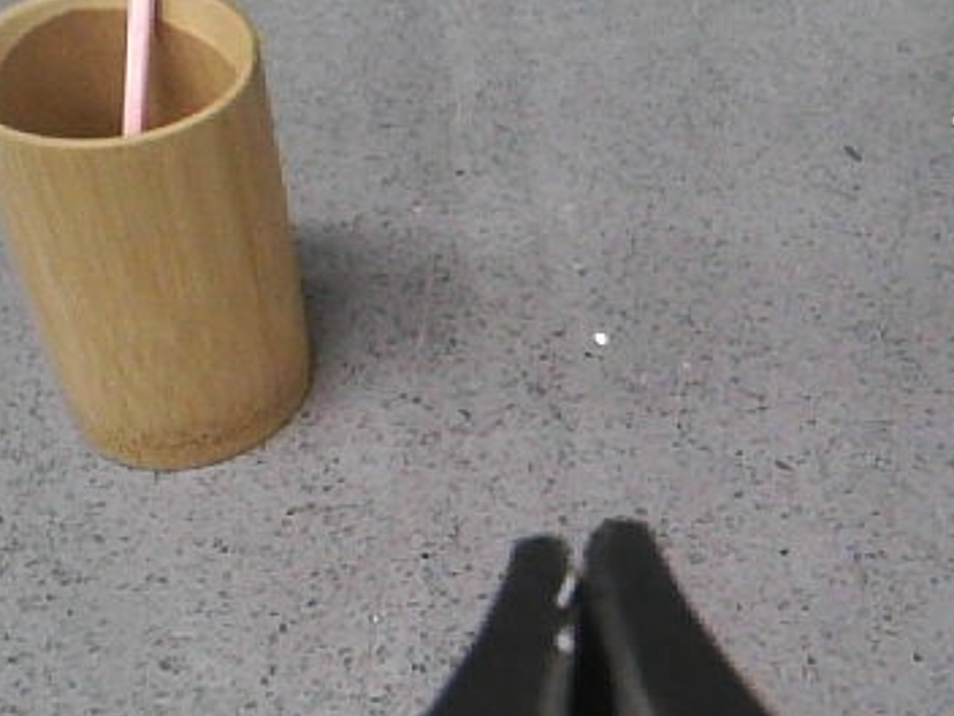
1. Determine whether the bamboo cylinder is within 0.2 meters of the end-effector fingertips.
no
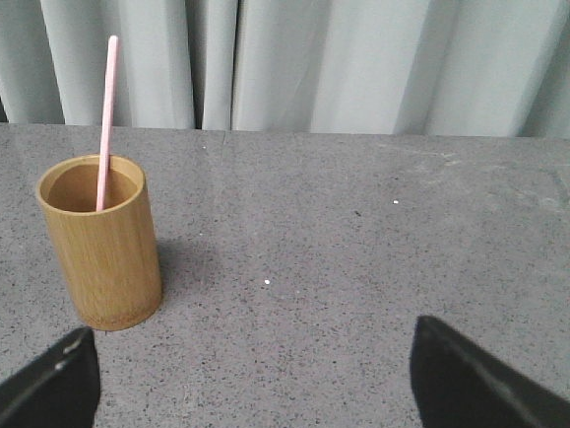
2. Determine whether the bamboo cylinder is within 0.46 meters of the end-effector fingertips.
yes
